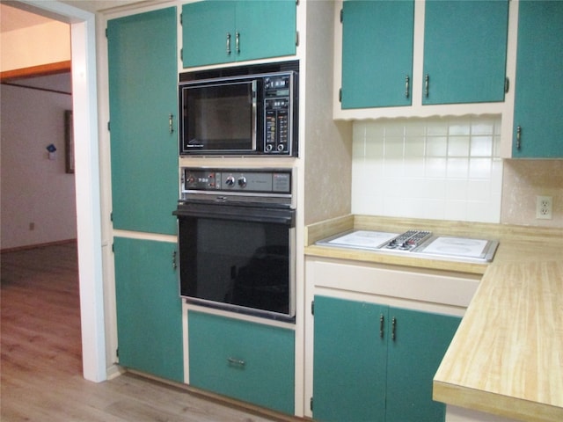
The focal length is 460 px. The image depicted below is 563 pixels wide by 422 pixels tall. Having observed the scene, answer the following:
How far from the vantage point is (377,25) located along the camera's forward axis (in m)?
2.12

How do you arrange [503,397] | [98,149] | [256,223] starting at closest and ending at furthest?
[503,397] < [256,223] < [98,149]

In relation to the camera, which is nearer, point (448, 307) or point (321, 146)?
point (448, 307)

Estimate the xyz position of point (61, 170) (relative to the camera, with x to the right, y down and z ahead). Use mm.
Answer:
(-3250, -603, 6789)

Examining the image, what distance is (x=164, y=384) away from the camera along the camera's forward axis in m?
2.59

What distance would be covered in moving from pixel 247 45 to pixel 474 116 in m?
1.13

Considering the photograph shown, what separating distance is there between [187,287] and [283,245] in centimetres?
60

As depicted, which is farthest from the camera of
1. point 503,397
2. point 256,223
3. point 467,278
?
point 256,223

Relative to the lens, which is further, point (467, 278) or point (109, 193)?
point (109, 193)

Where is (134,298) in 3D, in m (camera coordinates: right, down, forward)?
(-0.82, 0.49, 2.57)

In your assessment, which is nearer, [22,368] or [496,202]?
[496,202]

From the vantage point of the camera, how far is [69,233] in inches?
274

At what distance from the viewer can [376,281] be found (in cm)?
191

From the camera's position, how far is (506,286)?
53.0 inches

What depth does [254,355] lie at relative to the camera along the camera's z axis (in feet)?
7.23

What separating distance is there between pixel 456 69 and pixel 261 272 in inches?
48.4

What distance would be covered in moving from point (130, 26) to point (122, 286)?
4.62ft

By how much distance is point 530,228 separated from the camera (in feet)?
7.04

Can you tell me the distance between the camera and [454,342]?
3.04 ft

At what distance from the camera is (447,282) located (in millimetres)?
1778

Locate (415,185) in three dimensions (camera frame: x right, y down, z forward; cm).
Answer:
(70, -13, 242)

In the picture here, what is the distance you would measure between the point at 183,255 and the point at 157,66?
0.98 m

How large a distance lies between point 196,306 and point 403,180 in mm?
1262
